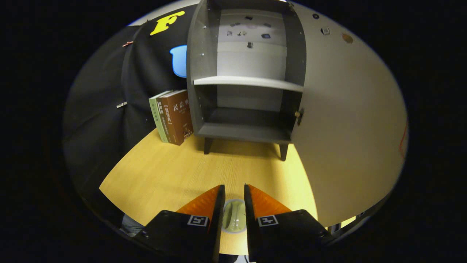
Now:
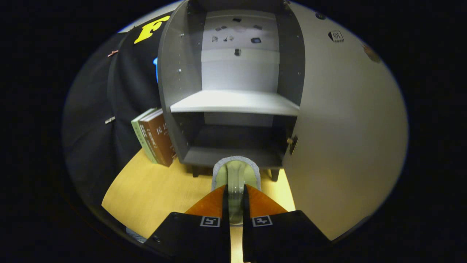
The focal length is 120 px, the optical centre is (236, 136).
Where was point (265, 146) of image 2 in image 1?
[274, 125]
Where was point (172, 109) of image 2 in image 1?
[195, 82]
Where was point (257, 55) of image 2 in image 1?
[267, 48]
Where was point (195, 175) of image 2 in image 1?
[206, 152]
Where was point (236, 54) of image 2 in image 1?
[249, 46]
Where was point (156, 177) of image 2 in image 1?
[166, 154]
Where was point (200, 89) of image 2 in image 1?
[216, 74]
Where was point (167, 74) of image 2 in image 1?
[193, 55]
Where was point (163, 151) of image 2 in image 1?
[176, 128]
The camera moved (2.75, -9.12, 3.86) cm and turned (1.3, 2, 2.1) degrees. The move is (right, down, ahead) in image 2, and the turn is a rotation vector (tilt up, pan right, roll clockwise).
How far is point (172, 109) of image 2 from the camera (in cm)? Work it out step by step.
Same point in image 1: (195, 82)
Lens distortion: too large to triangulate
Depth ≈ 27.8 cm
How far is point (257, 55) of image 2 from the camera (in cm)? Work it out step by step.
Same point in image 1: (267, 48)
Lens distortion: too large to triangulate
Depth ≈ 40.4 cm
